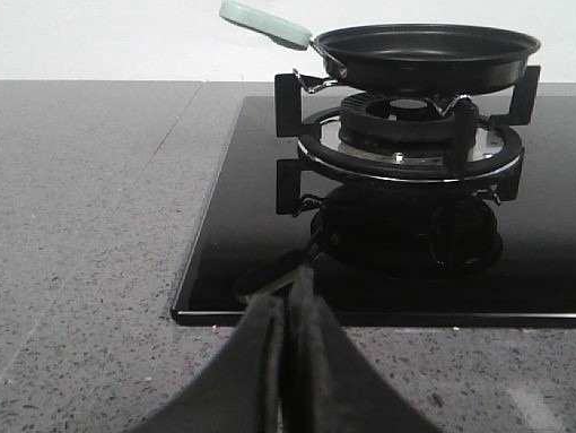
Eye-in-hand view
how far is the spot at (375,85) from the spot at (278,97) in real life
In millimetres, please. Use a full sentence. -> The segment joining the spot at (278,97) and the spot at (375,85) has a length of 84 mm.
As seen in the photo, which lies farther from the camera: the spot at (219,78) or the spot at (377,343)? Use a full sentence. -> In terms of distance to the camera, between the spot at (219,78) and the spot at (377,343) the larger belongs to the spot at (219,78).
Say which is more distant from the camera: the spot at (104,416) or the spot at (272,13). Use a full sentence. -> Between the spot at (104,416) and the spot at (272,13), the object deeper in the scene is the spot at (272,13).
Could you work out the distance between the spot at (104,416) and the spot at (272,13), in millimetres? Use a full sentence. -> Measured in 3D, the distance from the spot at (104,416) to the spot at (272,13) is 576 mm.
